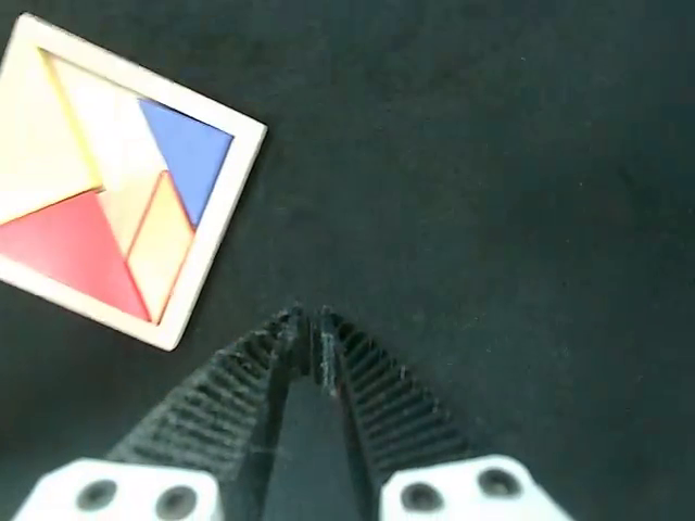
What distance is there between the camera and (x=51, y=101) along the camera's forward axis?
23.8cm

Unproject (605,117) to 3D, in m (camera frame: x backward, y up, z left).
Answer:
(-0.245, 0.067, -0.130)

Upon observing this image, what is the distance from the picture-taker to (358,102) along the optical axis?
241 millimetres

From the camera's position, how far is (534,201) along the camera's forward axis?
250 mm

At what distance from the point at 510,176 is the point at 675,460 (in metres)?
0.186

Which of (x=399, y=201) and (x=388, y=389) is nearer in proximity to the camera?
(x=388, y=389)

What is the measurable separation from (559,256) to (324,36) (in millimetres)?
161

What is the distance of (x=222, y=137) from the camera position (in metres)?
0.240

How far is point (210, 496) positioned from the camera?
0.074 m

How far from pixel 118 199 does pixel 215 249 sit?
5.3 centimetres

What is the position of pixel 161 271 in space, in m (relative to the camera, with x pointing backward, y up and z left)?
(-0.250, -0.009, 0.091)

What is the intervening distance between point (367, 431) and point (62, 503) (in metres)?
0.049

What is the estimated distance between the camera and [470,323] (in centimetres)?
25.8

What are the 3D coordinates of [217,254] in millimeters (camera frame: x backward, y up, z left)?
(-251, -1, 63)

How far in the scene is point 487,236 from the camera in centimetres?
25.2

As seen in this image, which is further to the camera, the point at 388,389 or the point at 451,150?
the point at 451,150

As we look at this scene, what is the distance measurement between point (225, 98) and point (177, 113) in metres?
0.024

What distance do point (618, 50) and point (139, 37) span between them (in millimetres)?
230

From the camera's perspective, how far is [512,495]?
0.251 feet

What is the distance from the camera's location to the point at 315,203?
0.247 meters
